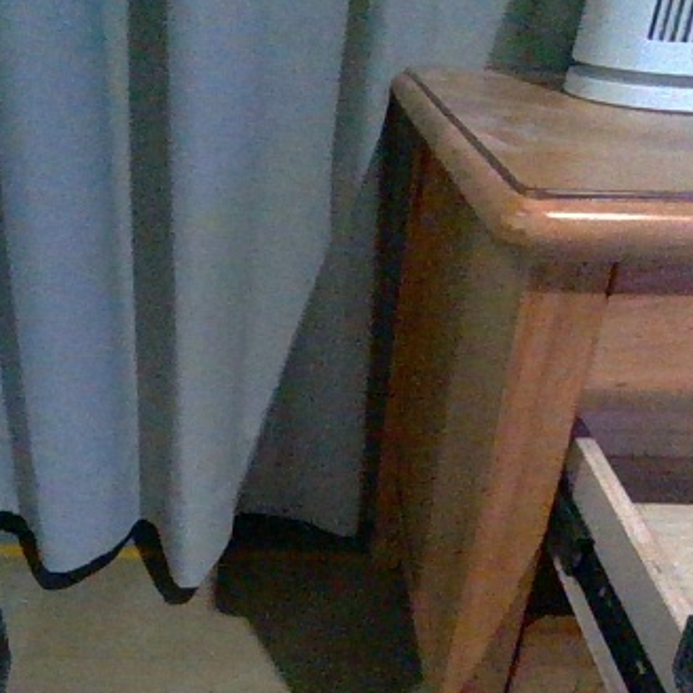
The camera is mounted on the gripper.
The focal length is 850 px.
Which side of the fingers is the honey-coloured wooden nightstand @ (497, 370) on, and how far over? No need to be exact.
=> To line the gripper up with the honey-coloured wooden nightstand @ (497, 370), it needs to move 4 in to the right.
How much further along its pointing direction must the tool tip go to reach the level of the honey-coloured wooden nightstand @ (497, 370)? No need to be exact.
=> Moving straight along its axis, the tool tip reaches the level of the honey-coloured wooden nightstand @ (497, 370) after 12 in.
